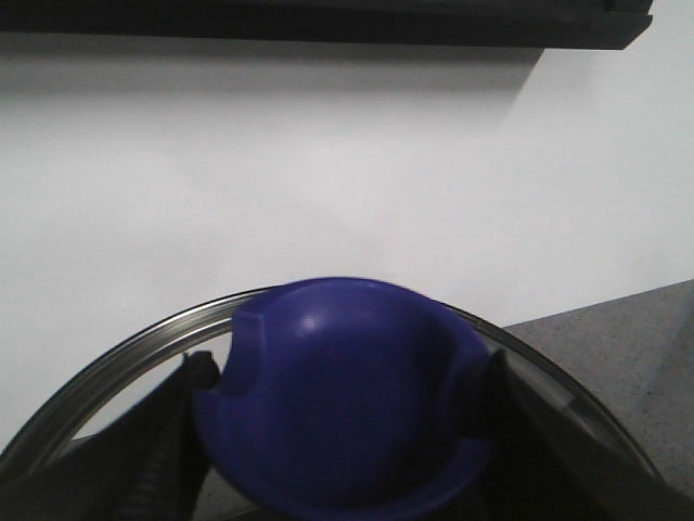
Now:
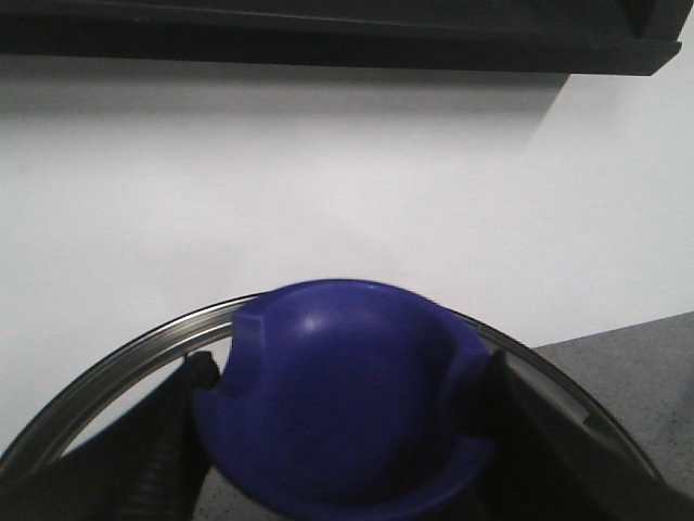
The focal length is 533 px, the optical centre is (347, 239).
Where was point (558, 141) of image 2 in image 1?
[533, 118]
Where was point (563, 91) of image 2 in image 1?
[537, 67]
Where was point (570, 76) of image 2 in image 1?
[544, 51]
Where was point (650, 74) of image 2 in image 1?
[622, 48]
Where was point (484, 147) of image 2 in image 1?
[458, 124]
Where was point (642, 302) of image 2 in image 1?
[617, 277]
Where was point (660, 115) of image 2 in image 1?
[633, 90]
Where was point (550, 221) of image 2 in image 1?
[526, 199]
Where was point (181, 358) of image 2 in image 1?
moved
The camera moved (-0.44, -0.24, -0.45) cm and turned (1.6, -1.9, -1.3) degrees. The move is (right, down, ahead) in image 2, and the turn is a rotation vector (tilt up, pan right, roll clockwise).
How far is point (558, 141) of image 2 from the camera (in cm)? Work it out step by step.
Match in image 1: (533, 118)
Lens distortion: small
With the camera's turn undone = (533, 118) rotated by (-1.6, 1.9, 1.3) degrees = (554, 137)
Disparity in x = 554 − 558 = -4 px, too small to triangulate
Estimated depth ≈ 43.8 cm
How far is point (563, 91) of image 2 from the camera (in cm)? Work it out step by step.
Match in image 1: (537, 67)
Lens distortion: small
With the camera's turn undone = (537, 67) rotated by (-1.6, 1.9, 1.3) degrees = (559, 86)
Disparity in y = 86 − 91 = -5 px, too small to triangulate
Estimated depth ≈ 41.4 cm
